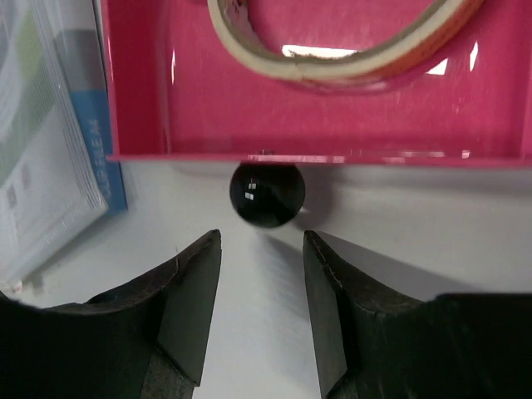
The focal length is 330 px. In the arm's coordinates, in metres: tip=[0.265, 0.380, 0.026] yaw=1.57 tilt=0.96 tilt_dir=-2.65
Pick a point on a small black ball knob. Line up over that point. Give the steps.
Small black ball knob: pixel (267, 193)
Going straight down, the gripper lands at: (278, 233)
Offset right in the image ≈ 0.019 m (measured in the arm's xy plane; from this camera angle, the point appears left of the landing spot)
Offset up in the image ≈ 0.022 m
Image right, in the arm's axes = (cos(yaw), sin(yaw)) = (cos(1.57), sin(1.57)) = (0.001, 1.000)
Image up, in the arm's axes = (-sin(yaw), cos(yaw)) = (-1.000, 0.001)
Move = offset right × image right + offset up × image up = 0.019 × (0.001, 1.000) + 0.022 × (-1.000, 0.001) = (-0.022, 0.019) m
Goal = tip + move = (0.265, 0.380) + (-0.022, 0.019) = (0.243, 0.399) m
Distance to move = √((-0.022)² + 0.019²) = 0.029 m
Lined up already (within 0.02 m)? 0.029 ≥ 0.02, so no
